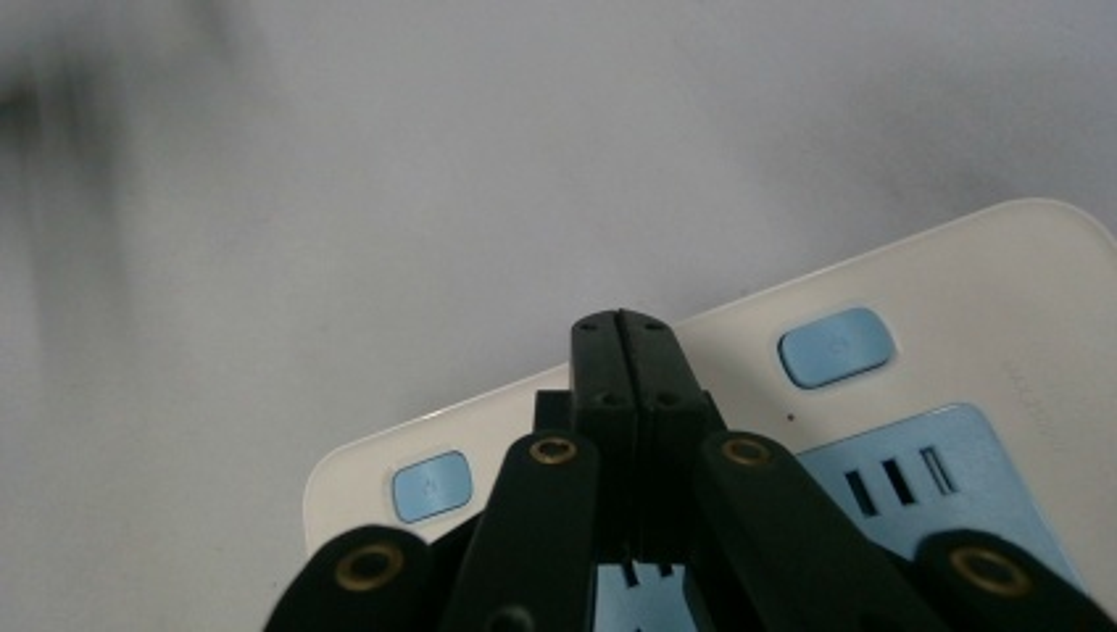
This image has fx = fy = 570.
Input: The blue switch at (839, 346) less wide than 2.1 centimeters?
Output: yep
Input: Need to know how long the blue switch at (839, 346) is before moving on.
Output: 1.8 centimeters
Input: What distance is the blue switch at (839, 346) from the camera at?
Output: 10.4 centimeters
